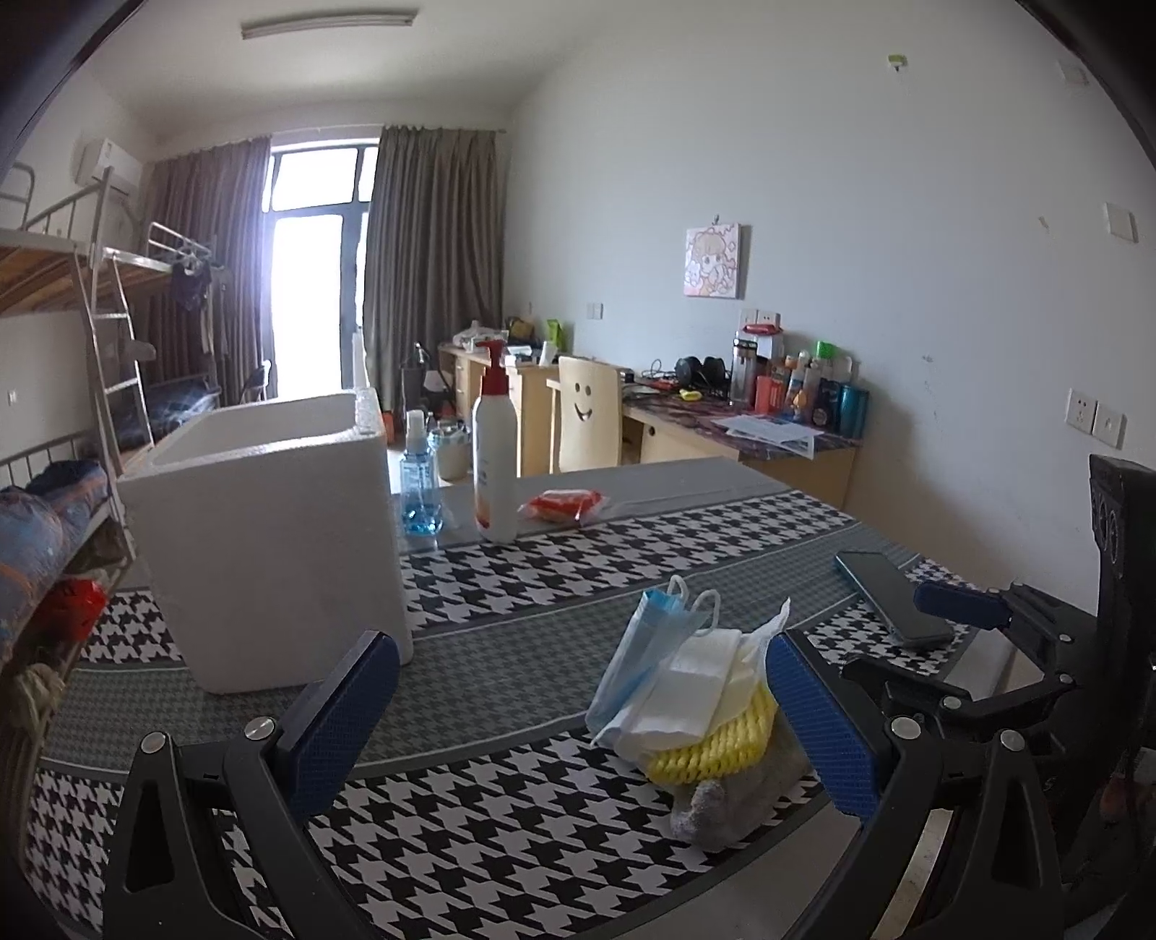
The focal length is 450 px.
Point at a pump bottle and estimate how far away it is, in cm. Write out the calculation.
Location: (495, 463)
Opposite edges: (492, 342), (497, 542)
Apparent span = √((497 - 492)² + (542 - 342)²) = 200 px
True span ≈ 19.2 cm
Depth = focal length · true span / apparent span = 450 · 19.2 / 200 = 43.2 cm
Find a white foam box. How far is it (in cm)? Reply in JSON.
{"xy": [275, 536], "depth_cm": 19.7}
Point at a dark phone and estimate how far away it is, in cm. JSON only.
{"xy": [893, 597], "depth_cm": 34.6}
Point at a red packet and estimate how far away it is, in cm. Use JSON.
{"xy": [564, 505], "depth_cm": 48.3}
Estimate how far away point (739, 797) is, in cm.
16.5
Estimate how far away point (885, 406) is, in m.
1.017
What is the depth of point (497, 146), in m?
2.924
